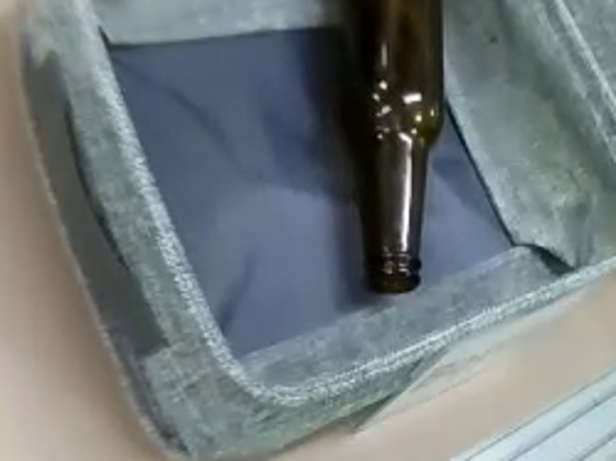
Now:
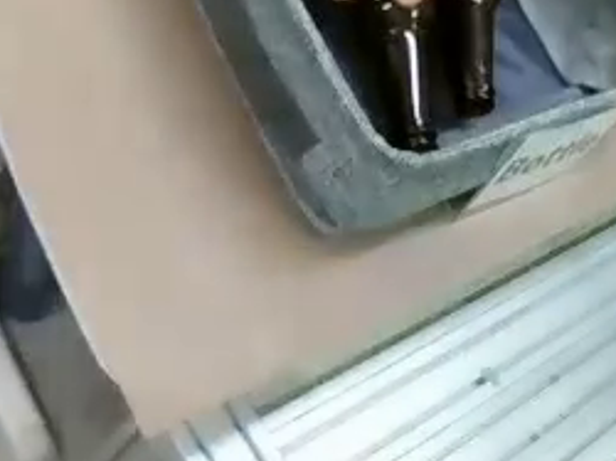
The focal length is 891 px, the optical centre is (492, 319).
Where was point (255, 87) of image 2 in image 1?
[90, 256]
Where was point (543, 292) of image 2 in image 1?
out of view
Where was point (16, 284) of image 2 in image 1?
out of view
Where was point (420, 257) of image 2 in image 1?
out of view
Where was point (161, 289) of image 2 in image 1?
out of view
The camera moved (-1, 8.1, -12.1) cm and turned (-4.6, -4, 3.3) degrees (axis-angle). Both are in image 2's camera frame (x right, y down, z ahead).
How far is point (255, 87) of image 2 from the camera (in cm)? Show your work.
Match in image 1: (90, 256)
Lens distortion: too large to triangulate
Depth by eye ≈ 45.1 cm
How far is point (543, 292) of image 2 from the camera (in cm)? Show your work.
Match in image 1: out of view, so can't triangulate
Depth by eye ≈ 73.9 cm
